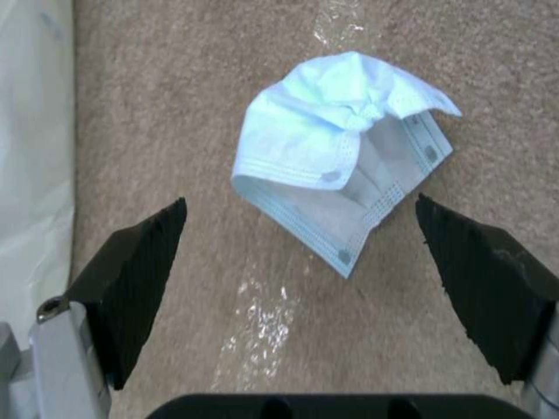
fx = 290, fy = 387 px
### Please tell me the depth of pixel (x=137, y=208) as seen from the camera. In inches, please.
8.1 inches

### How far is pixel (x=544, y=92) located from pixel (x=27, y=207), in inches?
12.5 inches

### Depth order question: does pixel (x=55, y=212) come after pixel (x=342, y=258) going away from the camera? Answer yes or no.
yes

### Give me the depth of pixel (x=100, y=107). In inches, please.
8.1 inches

